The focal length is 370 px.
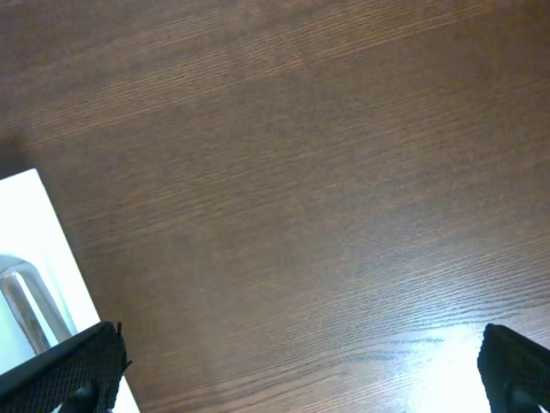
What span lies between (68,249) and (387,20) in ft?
1.041

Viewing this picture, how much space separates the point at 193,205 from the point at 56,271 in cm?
11.0

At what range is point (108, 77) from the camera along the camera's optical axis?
0.317 metres

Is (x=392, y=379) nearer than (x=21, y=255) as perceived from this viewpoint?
No

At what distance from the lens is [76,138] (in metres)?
0.320

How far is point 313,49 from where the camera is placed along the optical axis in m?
0.318

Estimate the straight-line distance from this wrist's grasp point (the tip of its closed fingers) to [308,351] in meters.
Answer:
0.257

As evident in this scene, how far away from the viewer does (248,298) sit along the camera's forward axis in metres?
0.329

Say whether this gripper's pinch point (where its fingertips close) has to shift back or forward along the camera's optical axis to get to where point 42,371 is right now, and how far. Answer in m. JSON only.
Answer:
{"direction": "back", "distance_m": 0.025}

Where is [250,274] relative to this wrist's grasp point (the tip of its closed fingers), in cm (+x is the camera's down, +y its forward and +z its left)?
(2.5, 23.3, 2.7)

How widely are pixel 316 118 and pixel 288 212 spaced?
0.085m

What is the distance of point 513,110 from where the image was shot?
12.74 inches

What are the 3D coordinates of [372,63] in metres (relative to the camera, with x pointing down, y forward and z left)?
(-0.125, 0.320, -0.086)

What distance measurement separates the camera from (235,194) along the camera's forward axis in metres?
0.324

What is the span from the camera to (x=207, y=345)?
0.331 meters

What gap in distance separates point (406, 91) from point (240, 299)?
23.5cm

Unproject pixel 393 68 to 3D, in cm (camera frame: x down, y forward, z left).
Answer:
(-12.2, 32.0, -10.5)

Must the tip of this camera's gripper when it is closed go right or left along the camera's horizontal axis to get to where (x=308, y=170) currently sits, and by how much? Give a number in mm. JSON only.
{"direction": "right", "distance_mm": 24}

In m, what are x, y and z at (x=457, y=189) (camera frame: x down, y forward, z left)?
(-0.015, 0.326, -0.166)

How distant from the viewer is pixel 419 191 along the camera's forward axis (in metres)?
0.326

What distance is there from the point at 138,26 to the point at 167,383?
307 millimetres

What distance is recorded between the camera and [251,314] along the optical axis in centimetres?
33.0

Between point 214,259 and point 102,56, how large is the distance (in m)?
0.194
